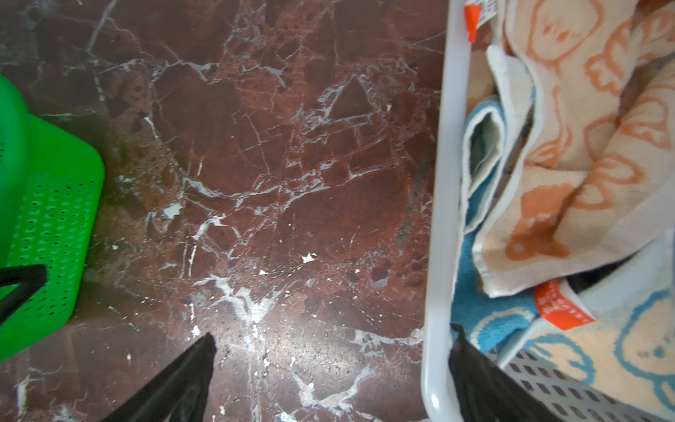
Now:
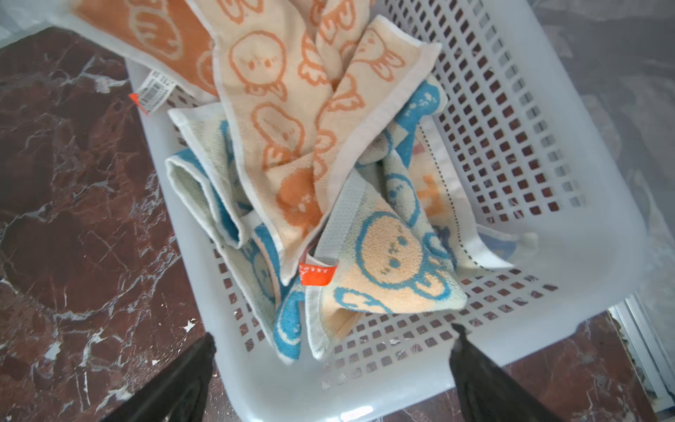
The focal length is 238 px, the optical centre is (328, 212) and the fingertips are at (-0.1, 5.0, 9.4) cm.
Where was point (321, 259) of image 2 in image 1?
[587, 306]
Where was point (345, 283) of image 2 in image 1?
[578, 337]
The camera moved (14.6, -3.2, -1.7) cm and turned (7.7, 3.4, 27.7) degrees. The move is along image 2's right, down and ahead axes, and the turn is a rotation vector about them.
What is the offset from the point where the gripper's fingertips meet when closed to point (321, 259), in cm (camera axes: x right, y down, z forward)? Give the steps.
Match in image 1: (587, 306)
Lens distortion: small
Corrected for the turn = (587, 306) rotated by (-7.7, -3.4, -27.7) degrees = (584, 210)
Shift in x = 584 - 321 = 263 px
Pixels from centre = 584 - 328 = 256 px
Depth = (focal length * move right - pixels from centre * move ahead) / shift = (238 * 14.6 - 256 * (-1.7)) / 263 = (3474.8 - (-435.2)) / 263 = 3910 / 263 = 14.9 cm
Right of the camera ≈ -0.5 cm
Down from the camera ≈ 2.7 cm
Offset = (right, down, depth) - fingertips = (-0.5, 2.7, 14.9) - (-0.1, 5.0, 9.4) = (-0.4, -2.3, 5.5) cm
Is that point where the fingertips would close? no
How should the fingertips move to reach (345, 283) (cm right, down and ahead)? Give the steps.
Match in image 1: (578, 337)
Lens distortion: small
Corrected for the turn = (578, 337) rotated by (-7.7, -3.4, -27.7) degrees = (595, 240)
Shift in x = 595 - 345 = 250 px
Pixels from centre = 595 - 328 = 267 px
Depth = (focal length * move right - pixels from centre * move ahead) / shift = (238 * 14.6 - 267 * (-1.7)) / 250 = (3474.8 - (-453.9)) / 250 = 3928.7 / 250 = 15.7 cm
Right of the camera ≈ 1.1 cm
Down from the camera ≈ 4.4 cm
Offset = (right, down, depth) - fingertips = (1.1, 4.4, 15.7) - (-0.1, 5.0, 9.4) = (1.2, -0.6, 6.3) cm
Is that point where the fingertips would close? no
